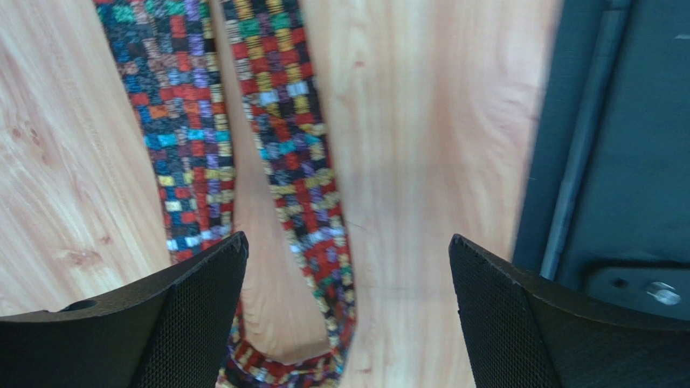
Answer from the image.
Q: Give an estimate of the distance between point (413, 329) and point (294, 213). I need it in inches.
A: About 4.8 inches.
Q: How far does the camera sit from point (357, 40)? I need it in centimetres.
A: About 15.5 centimetres.
